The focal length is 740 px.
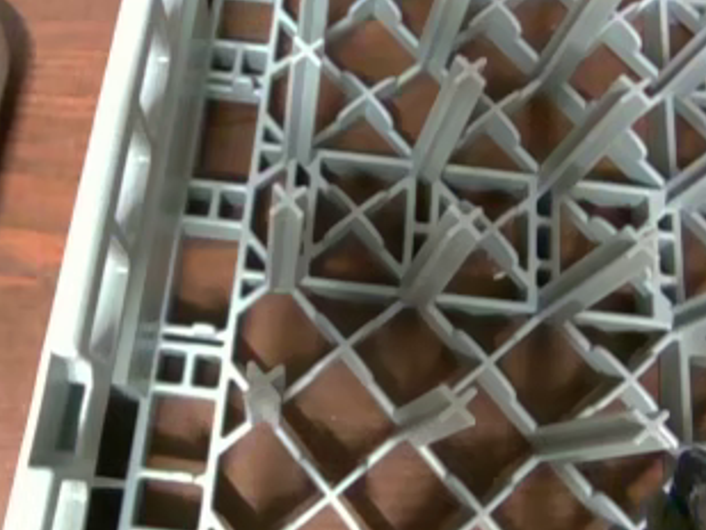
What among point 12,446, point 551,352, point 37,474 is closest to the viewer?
point 37,474

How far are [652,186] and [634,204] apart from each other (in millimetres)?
11

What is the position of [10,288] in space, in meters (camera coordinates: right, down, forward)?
(-0.141, 0.010, 0.293)

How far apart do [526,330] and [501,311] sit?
0.039ft

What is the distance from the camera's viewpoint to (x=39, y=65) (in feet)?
1.068

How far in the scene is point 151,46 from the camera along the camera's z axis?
0.241 meters

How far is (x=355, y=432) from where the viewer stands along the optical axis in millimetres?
291

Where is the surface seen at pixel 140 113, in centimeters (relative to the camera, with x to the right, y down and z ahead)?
(-6.8, -4.8, 23.0)

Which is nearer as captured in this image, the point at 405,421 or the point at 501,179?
the point at 405,421

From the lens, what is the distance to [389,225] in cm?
30.4

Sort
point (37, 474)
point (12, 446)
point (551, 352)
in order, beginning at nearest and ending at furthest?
point (37, 474), point (12, 446), point (551, 352)

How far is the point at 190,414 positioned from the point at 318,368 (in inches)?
2.09

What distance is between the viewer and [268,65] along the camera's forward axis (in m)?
0.317

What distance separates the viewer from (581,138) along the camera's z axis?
27.1 cm

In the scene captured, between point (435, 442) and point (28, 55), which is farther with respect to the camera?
point (28, 55)

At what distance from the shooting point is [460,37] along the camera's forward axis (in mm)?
334

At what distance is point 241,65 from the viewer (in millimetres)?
319

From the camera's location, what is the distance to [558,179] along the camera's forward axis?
30.4cm

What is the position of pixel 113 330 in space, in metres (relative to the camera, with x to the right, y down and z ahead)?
(-0.075, 0.020, 0.227)

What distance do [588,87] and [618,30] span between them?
2.8cm

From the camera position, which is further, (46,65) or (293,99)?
(46,65)

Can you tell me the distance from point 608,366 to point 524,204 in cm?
7.1

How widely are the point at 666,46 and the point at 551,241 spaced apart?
110mm
